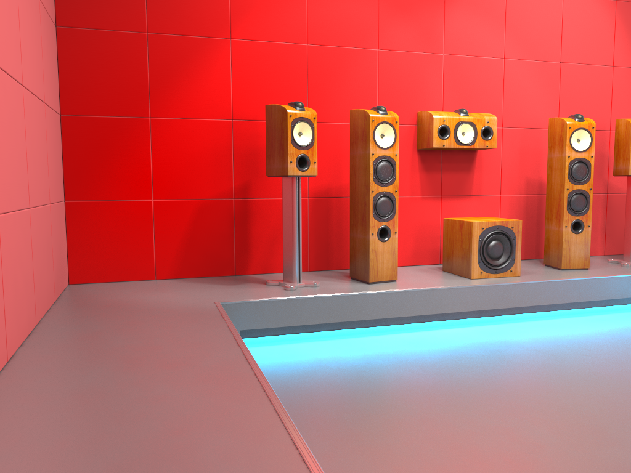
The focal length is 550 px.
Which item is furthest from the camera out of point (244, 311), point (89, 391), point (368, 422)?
point (244, 311)

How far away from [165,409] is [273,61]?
260 cm

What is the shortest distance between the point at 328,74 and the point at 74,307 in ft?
6.97

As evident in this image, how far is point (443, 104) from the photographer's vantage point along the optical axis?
3.89m

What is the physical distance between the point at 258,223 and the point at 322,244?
47cm

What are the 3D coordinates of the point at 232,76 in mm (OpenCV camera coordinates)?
(-526, -1007, 3442)

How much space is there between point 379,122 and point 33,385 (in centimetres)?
224

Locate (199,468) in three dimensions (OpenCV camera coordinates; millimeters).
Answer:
(-245, 490, 1154)

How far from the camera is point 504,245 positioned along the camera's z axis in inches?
135

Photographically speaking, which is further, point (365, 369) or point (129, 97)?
point (129, 97)

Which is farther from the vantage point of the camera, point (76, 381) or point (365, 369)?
point (365, 369)

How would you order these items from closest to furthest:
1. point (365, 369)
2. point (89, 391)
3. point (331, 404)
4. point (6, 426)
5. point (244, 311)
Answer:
point (6, 426), point (89, 391), point (331, 404), point (365, 369), point (244, 311)

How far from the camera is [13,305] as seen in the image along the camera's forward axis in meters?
1.94

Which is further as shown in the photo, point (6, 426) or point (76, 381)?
point (76, 381)

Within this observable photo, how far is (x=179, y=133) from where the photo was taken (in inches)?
133

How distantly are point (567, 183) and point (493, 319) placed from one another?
1078 mm

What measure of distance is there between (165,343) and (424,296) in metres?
1.57

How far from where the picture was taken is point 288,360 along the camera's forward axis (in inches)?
103

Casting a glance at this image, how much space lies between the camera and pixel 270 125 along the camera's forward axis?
3117 millimetres

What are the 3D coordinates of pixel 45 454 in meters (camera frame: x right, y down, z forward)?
(-0.60, 0.49, 1.22)

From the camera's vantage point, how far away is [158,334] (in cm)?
218

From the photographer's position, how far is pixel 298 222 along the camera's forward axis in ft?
10.3

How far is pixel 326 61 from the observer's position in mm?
3611
